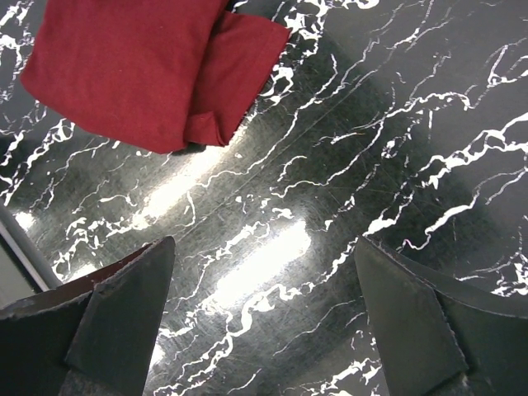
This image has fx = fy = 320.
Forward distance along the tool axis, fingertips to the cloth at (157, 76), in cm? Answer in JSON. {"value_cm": 24.1}
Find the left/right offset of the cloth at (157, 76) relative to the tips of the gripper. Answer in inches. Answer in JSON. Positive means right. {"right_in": -4.5}
